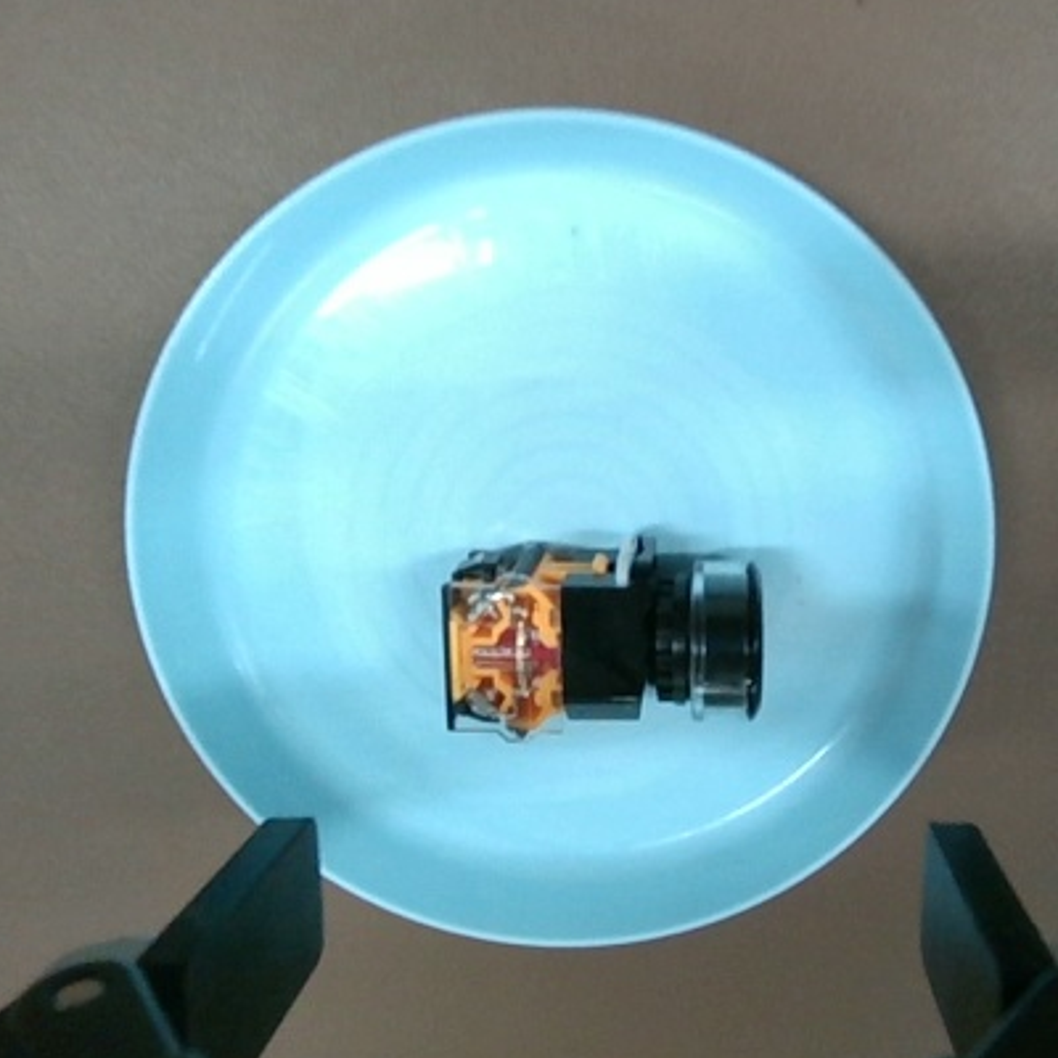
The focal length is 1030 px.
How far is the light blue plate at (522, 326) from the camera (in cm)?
22.2
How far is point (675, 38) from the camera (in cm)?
21.8
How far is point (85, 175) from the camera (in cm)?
22.1
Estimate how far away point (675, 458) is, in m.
0.233
